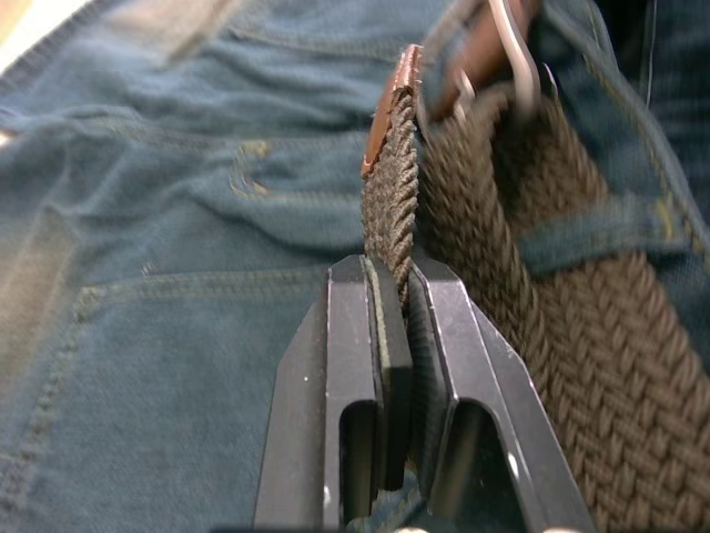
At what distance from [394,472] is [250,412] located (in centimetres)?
11.0

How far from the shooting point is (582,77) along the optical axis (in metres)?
0.13

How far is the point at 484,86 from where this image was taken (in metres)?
0.12

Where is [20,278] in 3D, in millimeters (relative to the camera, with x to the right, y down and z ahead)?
(-187, 8, 241)

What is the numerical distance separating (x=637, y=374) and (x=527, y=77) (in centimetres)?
7.6

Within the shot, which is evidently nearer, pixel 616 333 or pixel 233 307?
pixel 616 333

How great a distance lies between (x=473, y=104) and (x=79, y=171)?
236 millimetres

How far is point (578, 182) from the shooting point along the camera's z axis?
0.375 feet

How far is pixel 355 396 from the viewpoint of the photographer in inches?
2.28

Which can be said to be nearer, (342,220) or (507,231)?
(507,231)

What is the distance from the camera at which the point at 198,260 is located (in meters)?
0.21

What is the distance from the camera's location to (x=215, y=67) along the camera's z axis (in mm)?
276

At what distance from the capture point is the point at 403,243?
0.275ft

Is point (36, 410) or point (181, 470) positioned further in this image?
point (36, 410)

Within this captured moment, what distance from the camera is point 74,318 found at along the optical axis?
212mm

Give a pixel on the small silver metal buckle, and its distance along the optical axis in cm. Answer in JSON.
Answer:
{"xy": [514, 43], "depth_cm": 11.2}

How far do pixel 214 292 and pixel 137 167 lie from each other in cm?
10.1

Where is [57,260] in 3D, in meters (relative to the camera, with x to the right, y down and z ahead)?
(-0.163, -0.002, 0.236)
